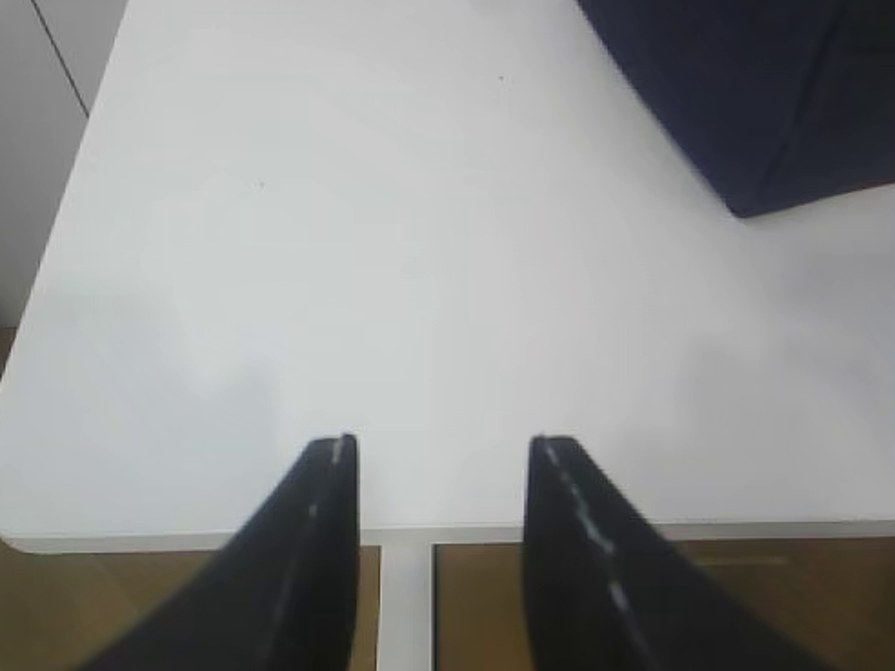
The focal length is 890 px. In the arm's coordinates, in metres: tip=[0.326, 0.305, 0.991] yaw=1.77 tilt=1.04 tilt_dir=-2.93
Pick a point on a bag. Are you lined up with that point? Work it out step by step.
Bag: at (808, 22)
Spot straight below the gripper: below the picture
Offset right in the picture ≈ 0.135 m
Offset up in the picture ≈ 0.236 m
Picture right, in the arm's axes = (cos(yaw), sin(yaw)) = (cos(1.77), sin(1.77)) = (-0.198, 0.980)
Picture up, in the arm's axes = (-sin(yaw), cos(yaw)) = (-0.980, -0.198)
Move = offset right × picture right + offset up × picture up = 0.135 × (-0.198, 0.980) + 0.236 × (-0.980, -0.198) = (-0.258, 0.086) m
Goal = tip + move = (0.326, 0.305) + (-0.258, 0.086) = (0.068, 0.391) m
Distance to move = √((-0.258)² + 0.086²) = 0.272 m
Lined up (within 0.02 m)? 0.272 ≥ 0.02, so no
